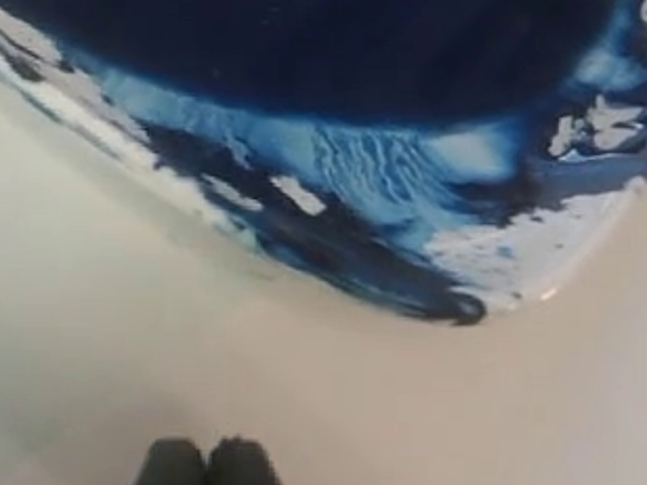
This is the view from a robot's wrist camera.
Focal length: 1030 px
<question>How far is the surface at (x=601, y=481) from where the picture was taken?
[A] 4.0 inches [B] 6.7 inches</question>
<answer>B</answer>
<question>Tell me the distance between the surface at (x=179, y=288) and the surface at (x=17, y=301). [inches]</question>
<answer>1.0 inches</answer>
<question>Can you estimate how far the surface at (x=124, y=313) is from the surface at (x=368, y=282)?
[A] 2.9 inches [B] 4.1 inches [C] 2.0 inches [D] 1.4 inches</question>
<answer>D</answer>
<question>For this photo, is the surface at (x=17, y=301) or the surface at (x=553, y=28) closer to the camera?
[A] the surface at (x=553, y=28) [B] the surface at (x=17, y=301)</question>
<answer>B</answer>
<question>Is the surface at (x=129, y=122) nearer than 10 inches to the camera or not?
[A] No [B] Yes</question>
<answer>B</answer>
<question>How far away from the viewer does the surface at (x=368, y=282) sit?
[A] 1.1 inches [B] 2.4 inches [C] 5.2 inches</question>
<answer>C</answer>
<question>Say the depth of the surface at (x=179, y=288).
[A] 1.5 inches [B] 5.8 inches [C] 2.9 inches</question>
<answer>B</answer>
